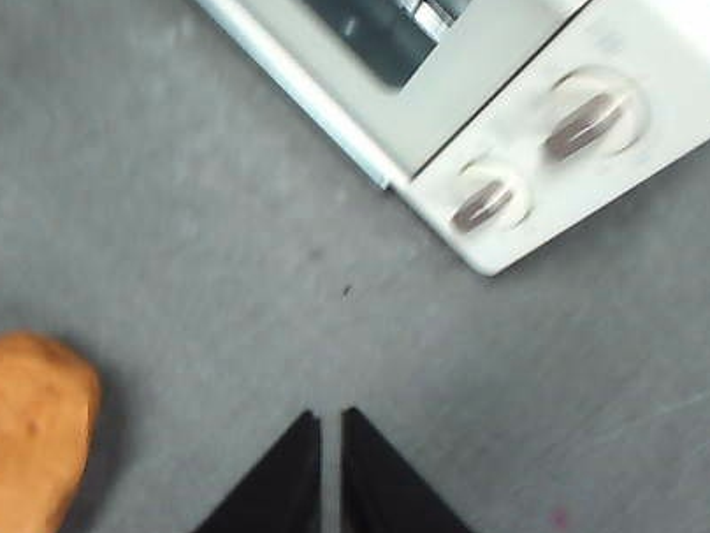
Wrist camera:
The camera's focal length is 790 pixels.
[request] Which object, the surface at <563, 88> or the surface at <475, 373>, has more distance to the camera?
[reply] The surface at <475, 373> is the farther one.
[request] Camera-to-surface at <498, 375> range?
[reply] It's about 17.0 inches away.
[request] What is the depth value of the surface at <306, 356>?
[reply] It's 15.5 inches away.
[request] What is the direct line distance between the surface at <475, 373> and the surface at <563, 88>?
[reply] They're about 6.9 inches apart.
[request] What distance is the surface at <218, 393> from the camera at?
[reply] I'd say 14.5 inches.
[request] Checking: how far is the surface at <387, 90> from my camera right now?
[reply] The depth is 15.1 inches.
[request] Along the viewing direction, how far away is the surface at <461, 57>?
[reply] I'd say 13.3 inches.
